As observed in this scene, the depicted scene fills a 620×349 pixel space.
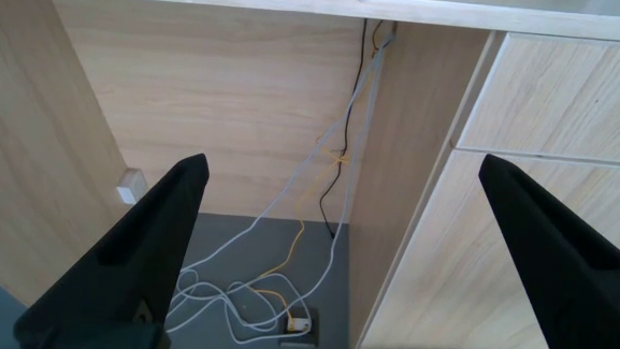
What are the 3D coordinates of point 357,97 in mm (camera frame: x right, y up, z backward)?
(116, 187, -886)

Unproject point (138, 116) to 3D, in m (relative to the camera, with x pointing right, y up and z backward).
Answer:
(-0.471, 0.158, -1.013)

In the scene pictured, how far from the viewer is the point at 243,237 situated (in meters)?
1.216

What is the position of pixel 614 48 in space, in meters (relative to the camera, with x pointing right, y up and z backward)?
(0.239, 0.099, -0.281)

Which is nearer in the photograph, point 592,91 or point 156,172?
point 592,91

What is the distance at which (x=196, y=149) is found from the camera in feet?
3.582

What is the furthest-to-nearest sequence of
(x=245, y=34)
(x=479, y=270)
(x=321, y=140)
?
(x=321, y=140)
(x=245, y=34)
(x=479, y=270)

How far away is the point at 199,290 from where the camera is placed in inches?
43.30

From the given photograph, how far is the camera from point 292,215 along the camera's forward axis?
125.9 centimetres

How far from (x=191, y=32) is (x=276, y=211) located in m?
0.636

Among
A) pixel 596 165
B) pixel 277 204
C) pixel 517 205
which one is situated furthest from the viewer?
pixel 277 204

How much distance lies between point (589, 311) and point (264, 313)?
3.522ft

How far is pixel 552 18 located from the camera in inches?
10.47

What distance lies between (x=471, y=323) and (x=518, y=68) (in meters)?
0.547

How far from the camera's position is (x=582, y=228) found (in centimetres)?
9.0

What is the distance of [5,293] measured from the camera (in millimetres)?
769

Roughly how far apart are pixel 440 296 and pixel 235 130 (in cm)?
67.6

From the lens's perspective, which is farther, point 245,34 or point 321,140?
point 321,140

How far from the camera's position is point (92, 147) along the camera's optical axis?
3.187 ft

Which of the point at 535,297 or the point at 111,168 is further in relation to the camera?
the point at 111,168

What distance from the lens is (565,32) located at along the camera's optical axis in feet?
0.894

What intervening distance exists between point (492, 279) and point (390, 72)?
42.2 centimetres

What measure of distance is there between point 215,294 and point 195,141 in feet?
1.510
